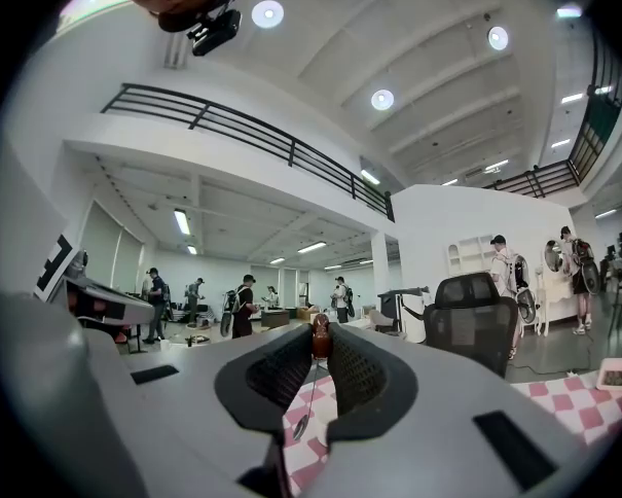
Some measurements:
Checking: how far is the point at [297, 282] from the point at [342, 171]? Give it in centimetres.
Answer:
567.8
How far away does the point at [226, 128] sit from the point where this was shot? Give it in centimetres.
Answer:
189.6
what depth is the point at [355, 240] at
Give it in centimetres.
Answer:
446.9
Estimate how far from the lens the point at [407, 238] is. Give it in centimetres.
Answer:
354.7
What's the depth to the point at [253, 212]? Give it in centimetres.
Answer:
303.9
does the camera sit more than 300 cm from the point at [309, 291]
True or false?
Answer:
True.
